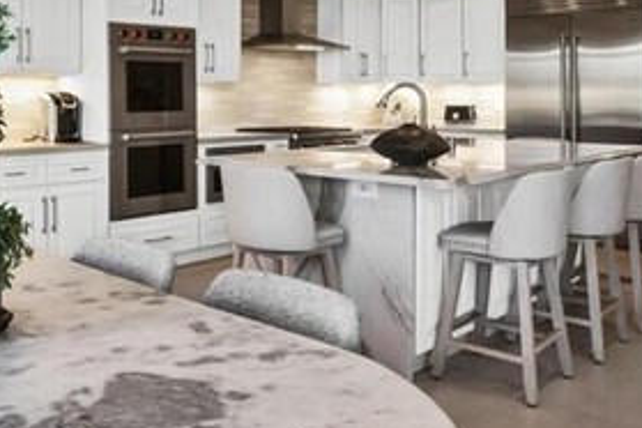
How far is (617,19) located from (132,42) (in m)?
3.90

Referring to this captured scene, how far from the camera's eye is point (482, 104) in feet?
24.7

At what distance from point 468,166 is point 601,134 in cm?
346

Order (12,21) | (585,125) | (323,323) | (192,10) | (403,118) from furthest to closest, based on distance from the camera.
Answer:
(403,118) → (585,125) → (192,10) → (12,21) → (323,323)

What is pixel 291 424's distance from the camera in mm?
1128

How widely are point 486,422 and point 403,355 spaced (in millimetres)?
443

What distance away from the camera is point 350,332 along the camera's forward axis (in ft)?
5.45

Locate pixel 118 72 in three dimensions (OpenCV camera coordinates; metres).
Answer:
(-1.39, -0.97, 4.86)

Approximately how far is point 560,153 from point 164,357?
10.9 feet

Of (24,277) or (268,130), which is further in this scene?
(268,130)

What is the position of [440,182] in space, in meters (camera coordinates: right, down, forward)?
(0.43, -0.13, 2.96)

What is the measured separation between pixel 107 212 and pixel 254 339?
369cm

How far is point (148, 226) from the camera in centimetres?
522

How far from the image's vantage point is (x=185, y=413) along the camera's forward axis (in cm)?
113

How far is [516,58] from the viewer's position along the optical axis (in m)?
6.84

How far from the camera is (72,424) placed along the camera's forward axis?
1.06 m

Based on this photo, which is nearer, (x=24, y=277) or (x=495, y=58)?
(x=24, y=277)

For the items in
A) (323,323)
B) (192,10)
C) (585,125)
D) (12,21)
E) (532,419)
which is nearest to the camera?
(323,323)

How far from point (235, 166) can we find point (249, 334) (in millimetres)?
1919

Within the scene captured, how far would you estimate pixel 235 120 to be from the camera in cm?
647

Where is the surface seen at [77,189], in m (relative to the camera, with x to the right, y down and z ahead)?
(-1.61, -0.15, 4.68)

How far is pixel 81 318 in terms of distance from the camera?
5.05 ft

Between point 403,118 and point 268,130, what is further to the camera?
point 403,118
